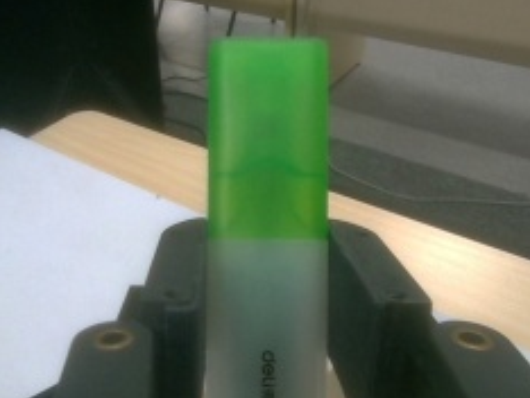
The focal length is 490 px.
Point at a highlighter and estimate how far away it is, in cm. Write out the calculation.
Location: (268, 134)
Endpoints: (209, 267), (325, 267)
Size in the image = 325 - 209 = 116 px
Real size ≈ 1.9 cm
Distance from the camera = focal length * real size / size in the image = 490 * 1.9 / 116 = 8.0 cm
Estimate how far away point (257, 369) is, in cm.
7.9
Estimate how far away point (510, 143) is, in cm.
164.2
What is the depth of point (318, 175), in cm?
8.0
